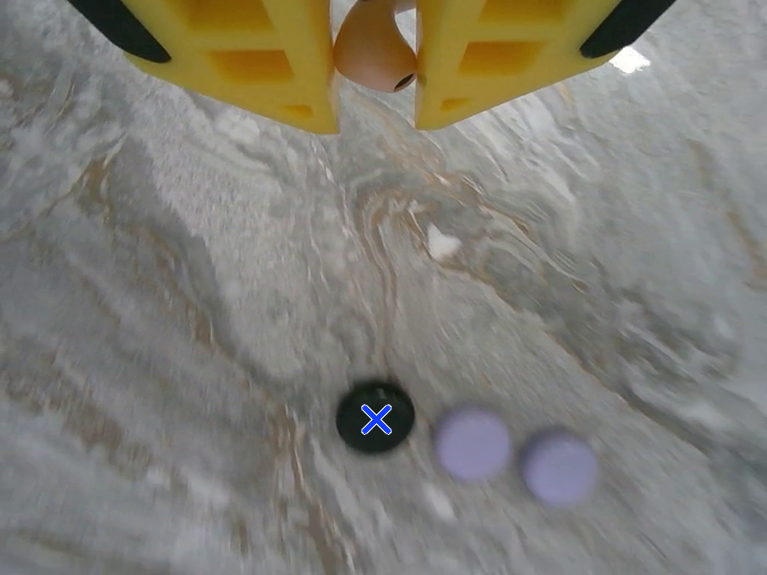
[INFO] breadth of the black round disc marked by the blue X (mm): 48
